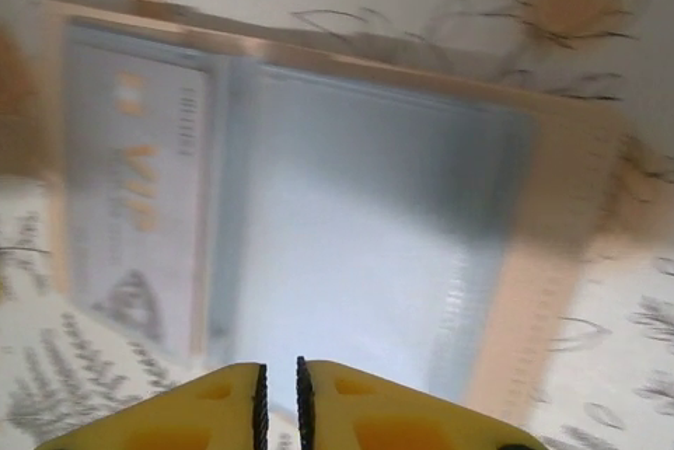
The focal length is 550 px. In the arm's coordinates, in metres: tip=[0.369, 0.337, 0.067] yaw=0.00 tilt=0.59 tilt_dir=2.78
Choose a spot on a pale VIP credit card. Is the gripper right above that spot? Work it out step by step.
Pale VIP credit card: pixel (133, 108)
Going straight down, the gripper lands at: (376, 290)
Error right in the picture ≈ -0.074 m
Error up in the picture ≈ 0.039 m
Picture right, in the arm's axes = (cos(yaw), sin(yaw)) = (cos(0.00), sin(0.00)) = (1.000, 0.000)
Picture up, in the arm's axes = (-sin(yaw), cos(yaw)) = (0.000, 1.000)
Move = error right * picture right + error up * picture up = -0.074 * (1.000, 0.000) + 0.039 * (0.000, 1.000) = (-0.074, 0.039) m
Goal = tip + move = (0.369, 0.337) + (-0.074, 0.039) = (0.295, 0.376) m
Distance to move = sqrt((-0.074)^2 + 0.039^2) = 0.084 m
Lined up (within 0.02 m)? 0.084 >= 0.02, so no
